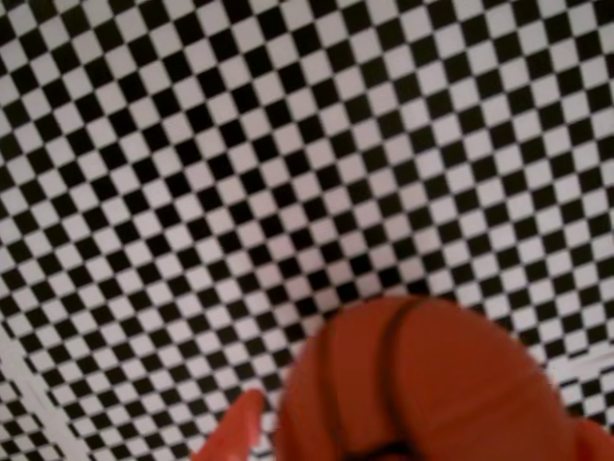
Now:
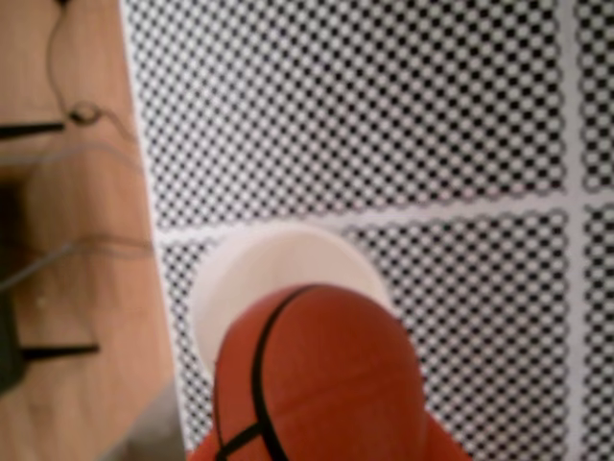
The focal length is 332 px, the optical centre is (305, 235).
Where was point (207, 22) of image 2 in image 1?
out of view
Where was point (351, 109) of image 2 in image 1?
out of view
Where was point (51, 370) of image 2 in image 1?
out of view
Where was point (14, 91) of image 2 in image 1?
out of view
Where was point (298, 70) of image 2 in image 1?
out of view
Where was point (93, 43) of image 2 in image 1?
out of view
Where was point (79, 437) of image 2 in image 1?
out of view
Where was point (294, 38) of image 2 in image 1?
out of view
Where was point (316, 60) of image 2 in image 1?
out of view
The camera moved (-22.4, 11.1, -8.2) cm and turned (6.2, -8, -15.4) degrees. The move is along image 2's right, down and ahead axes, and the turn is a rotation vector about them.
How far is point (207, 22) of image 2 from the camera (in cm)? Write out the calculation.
Match in image 1: out of view, so can't triangulate
Depth by eye ≈ 23.7 cm
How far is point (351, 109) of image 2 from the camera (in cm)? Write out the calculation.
Match in image 1: out of view, so can't triangulate
Depth by eye ≈ 22.8 cm
